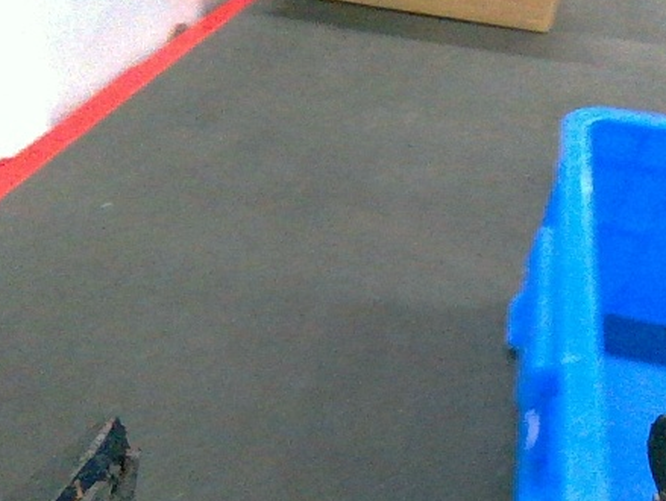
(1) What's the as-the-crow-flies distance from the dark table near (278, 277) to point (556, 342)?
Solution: 30.0 centimeters
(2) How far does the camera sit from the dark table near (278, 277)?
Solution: 51.6 centimeters
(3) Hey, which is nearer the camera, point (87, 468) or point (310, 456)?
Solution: Point (87, 468)
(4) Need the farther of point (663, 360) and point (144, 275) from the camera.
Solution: Point (144, 275)
